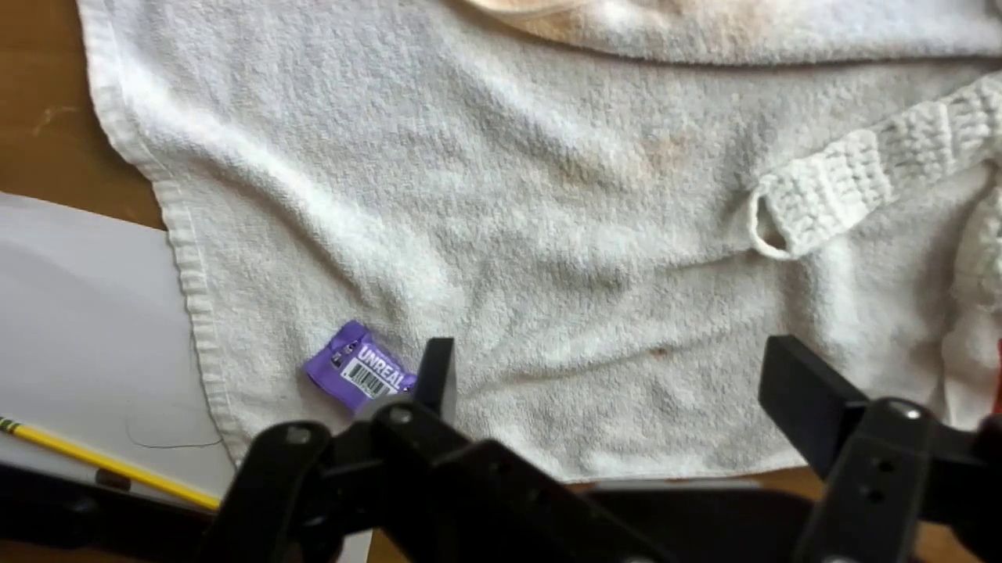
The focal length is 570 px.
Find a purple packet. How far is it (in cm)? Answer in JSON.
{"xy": [352, 367], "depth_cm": 34.6}
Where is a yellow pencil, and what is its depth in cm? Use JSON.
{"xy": [118, 471], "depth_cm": 39.2}
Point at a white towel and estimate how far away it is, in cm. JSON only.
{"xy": [549, 257], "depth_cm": 33.0}
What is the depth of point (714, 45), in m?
0.28
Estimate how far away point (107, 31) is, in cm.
31.2
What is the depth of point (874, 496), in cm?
8.5
